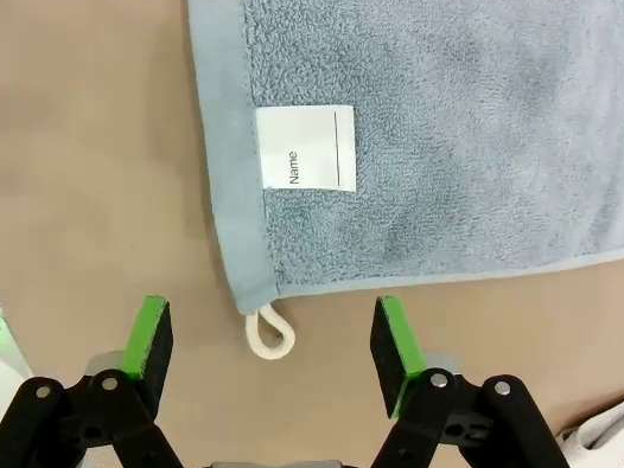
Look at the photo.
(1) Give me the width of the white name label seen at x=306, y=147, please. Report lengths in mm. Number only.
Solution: 34
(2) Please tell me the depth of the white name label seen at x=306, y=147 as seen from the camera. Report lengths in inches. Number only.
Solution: 5.9
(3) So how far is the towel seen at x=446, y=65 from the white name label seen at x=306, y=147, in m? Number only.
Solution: 0.059
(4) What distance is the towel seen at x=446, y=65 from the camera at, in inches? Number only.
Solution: 5.4
